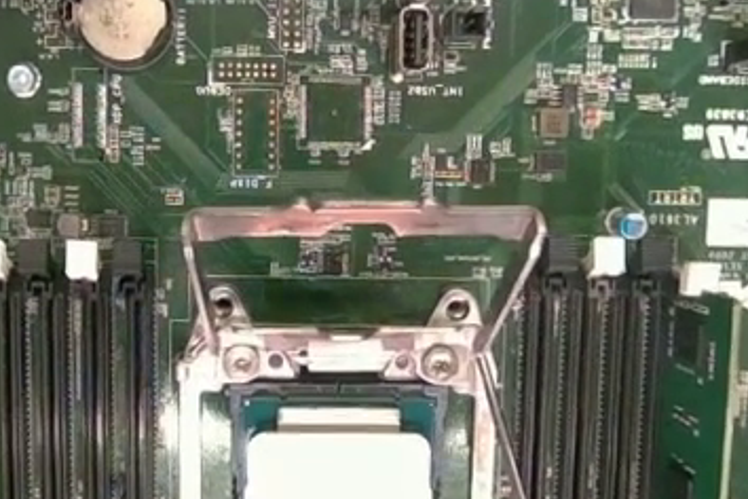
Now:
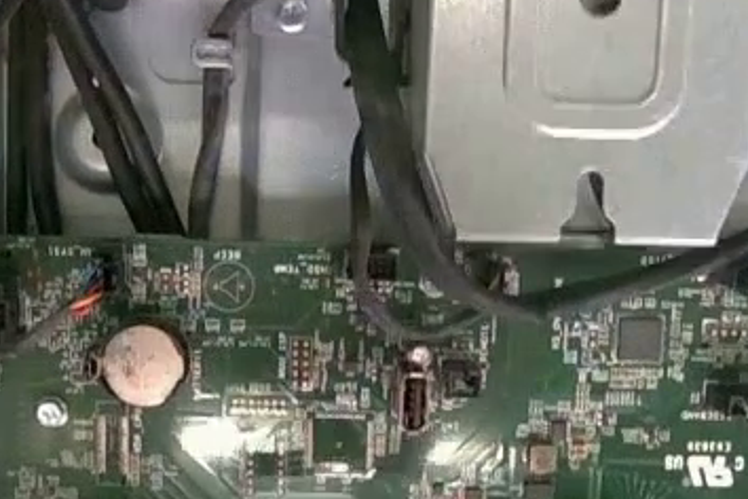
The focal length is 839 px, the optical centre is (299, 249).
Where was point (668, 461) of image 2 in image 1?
[687, 131]
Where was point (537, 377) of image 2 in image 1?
[545, 36]
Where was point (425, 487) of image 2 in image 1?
[428, 159]
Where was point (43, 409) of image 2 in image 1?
[14, 74]
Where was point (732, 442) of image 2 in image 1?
out of view
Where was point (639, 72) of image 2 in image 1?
out of view
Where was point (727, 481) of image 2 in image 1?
out of view
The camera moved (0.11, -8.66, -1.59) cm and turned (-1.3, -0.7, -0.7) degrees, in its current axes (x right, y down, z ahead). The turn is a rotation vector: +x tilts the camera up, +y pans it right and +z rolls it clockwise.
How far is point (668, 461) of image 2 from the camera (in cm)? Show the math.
In image 1: (687, 131)
Lens distortion: small
Corrected for the turn = (687, 131) rotated by (1.3, 0.7, 0.7) degrees = (702, 116)
Shift in y = 116 − 461 = -345 px
Pixels from centre = 116 − 249 = -133 px
Depth = (focal length × move down − pixels from centre × move ahead) ÷ shift = (839 × (-8.66) − (-133) × (-1.59)) ÷ (-345) = (-7265.74 − 211.47) ÷ (-345) = -7477.21 ÷ (-345) = 21.7 cm
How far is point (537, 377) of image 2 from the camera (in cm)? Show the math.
In image 1: (545, 36)
Lens distortion: small
Corrected for the turn = (545, 36) rotated by (1.3, 0.7, 0.7) degrees = (560, 18)
Shift in y = 18 − 377 = -359 px
Pixels from centre = 18 − 249 = -231 px
Depth = (focal length × move down − pixels from centre × move ahead) ÷ shift = (839 × (-8.66) − (-231) × (-1.59)) ÷ (-359) = (-7265.74 − 367.29) ÷ (-359) = -7633.03 ÷ (-359) = 21.3 cm
